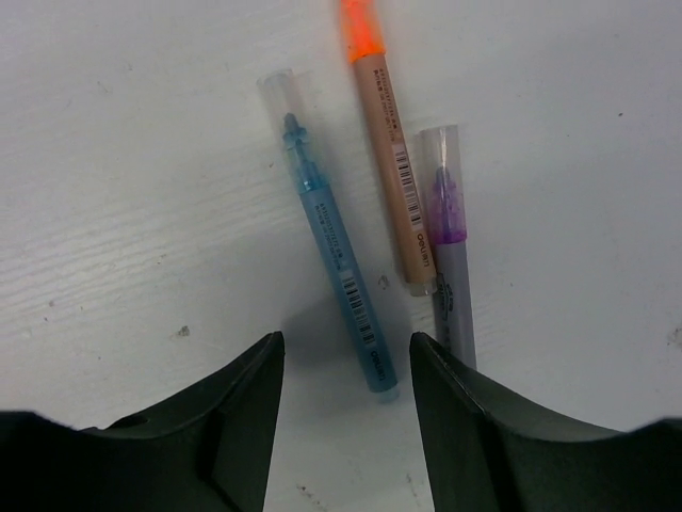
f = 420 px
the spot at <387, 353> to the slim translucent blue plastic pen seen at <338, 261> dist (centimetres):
3.9
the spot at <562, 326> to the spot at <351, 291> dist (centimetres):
8.4
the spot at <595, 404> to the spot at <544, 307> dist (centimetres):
4.8
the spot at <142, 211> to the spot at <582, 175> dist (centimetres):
15.7
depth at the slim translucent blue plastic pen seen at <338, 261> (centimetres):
14.3
